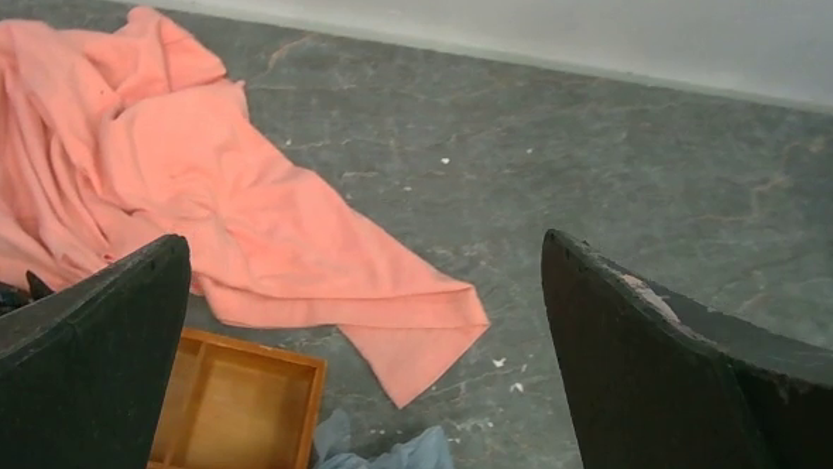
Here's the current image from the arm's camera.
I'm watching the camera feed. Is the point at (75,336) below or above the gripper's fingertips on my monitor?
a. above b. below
b. below
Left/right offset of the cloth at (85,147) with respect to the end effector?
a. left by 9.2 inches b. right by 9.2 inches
a. left by 9.2 inches
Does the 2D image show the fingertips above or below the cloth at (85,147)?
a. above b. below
b. below
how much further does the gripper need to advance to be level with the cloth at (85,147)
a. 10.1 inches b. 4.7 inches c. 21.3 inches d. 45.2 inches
a. 10.1 inches
